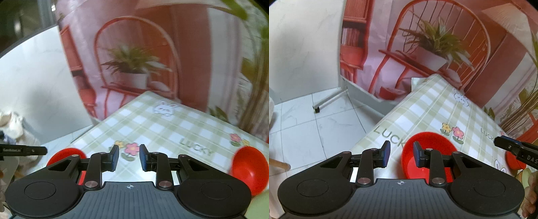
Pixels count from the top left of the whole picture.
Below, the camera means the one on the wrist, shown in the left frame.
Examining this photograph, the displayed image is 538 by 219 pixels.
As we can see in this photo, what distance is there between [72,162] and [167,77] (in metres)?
0.44

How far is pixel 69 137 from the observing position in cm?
116.5

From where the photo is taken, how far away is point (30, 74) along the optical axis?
2.570ft

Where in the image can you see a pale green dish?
(259, 205)

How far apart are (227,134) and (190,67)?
0.766ft

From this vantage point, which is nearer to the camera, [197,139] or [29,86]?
[197,139]

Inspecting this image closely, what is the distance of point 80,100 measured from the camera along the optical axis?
1057 millimetres

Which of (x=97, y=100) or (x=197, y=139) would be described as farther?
(x=97, y=100)

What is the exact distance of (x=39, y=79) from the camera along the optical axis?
0.84 m

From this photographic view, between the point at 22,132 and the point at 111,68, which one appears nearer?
the point at 111,68

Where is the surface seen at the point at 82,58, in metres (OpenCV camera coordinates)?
(-0.264, -0.341, 0.628)

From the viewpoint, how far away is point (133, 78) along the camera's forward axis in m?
0.54

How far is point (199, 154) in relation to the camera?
259 millimetres

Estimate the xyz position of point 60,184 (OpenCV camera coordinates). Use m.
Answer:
(-0.035, 0.034, 0.051)

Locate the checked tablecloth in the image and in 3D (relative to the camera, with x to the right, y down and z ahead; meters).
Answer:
(159, 128), at (0.089, 0.028, 0.351)

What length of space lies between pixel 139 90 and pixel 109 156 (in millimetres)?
517

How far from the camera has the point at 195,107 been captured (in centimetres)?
43.2

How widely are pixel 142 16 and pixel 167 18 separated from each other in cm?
8.4

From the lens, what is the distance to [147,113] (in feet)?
1.35
